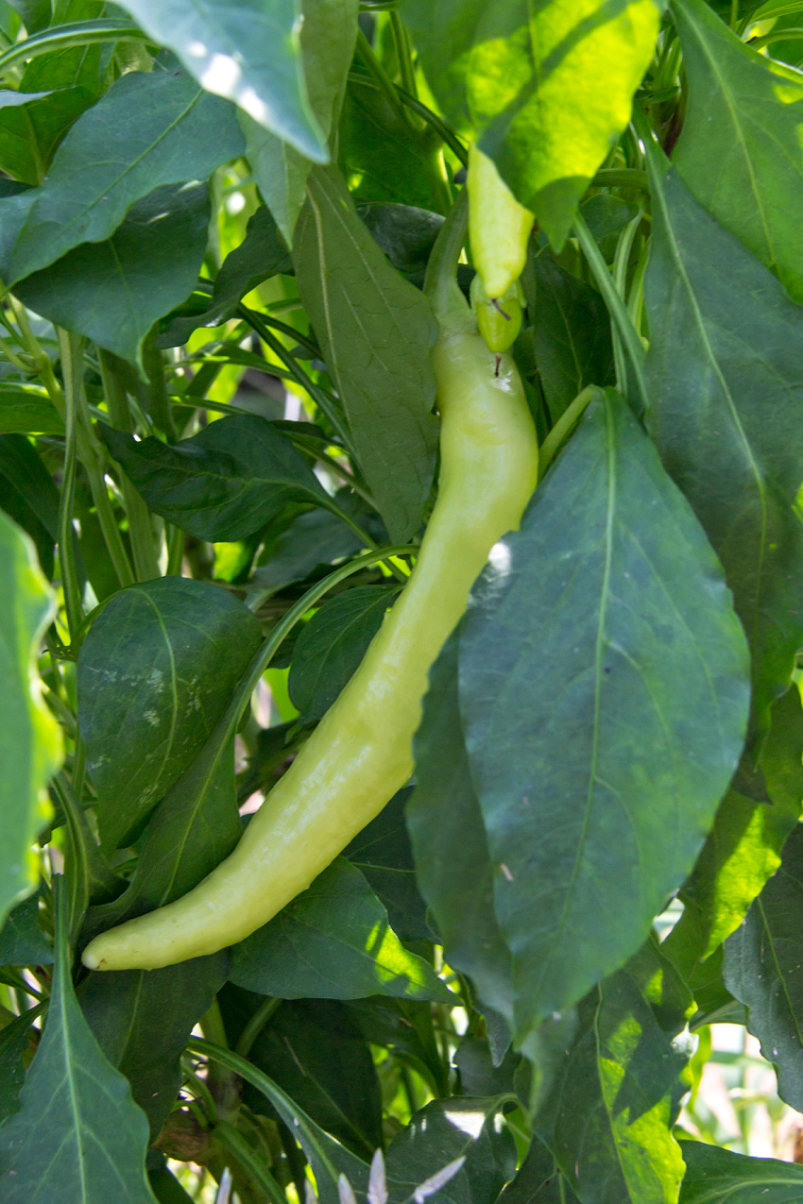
The real-world width of the pointed leaf seen at (605, 699) is close to 5.9 cm.
Physically, the pointed leaf seen at (605, 699) is about 12.5 cm in length.
The camera sees the pointed leaf seen at (605, 699) at a depth of 33.3 cm.
